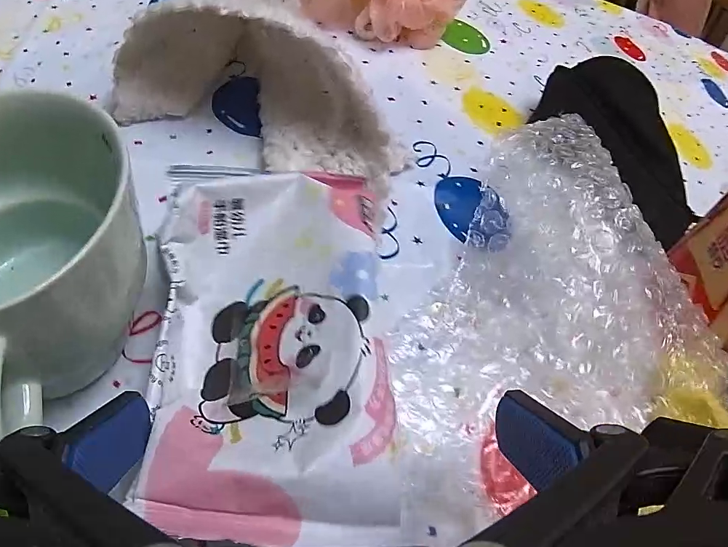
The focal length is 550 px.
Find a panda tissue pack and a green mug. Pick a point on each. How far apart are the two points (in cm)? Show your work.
Panda tissue pack: pixel (270, 446), depth ≈ 13.9 cm
Green mug: pixel (0, 232), depth ≈ 17.7 cm
Gap across the image ≈ 12.2 cm
Depth gap = 17.7 - 13.9 = 3.8 cm
Distance = √(gap across the image² + depth gap²) = √(12.2² + 3.8²) = 12.8 cm
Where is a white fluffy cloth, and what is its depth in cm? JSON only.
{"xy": [319, 121], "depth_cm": 23.8}
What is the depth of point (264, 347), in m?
0.160
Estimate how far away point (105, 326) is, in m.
0.145
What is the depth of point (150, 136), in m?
0.249
